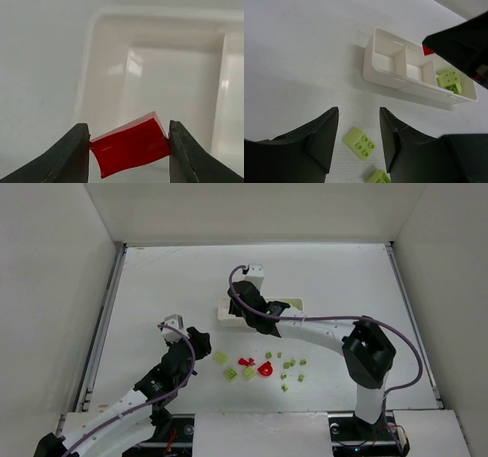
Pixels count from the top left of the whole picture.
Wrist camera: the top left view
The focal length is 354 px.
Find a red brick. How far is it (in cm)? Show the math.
Location: (127, 146)
Edge pixels: (121, 126), (138, 166)
Apparent size = sqrt((138 - 121)^2 + (166 - 126)^2) = 43 px
Real size: about 1.8 cm
Distance from the camera = focal length * real size / apparent size = 354 * 1.8 / 43 = 14.8 cm
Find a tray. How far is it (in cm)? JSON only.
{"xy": [230, 18], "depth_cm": 21.1}
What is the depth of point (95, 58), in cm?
24.1
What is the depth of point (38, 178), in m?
0.088
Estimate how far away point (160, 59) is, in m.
0.280
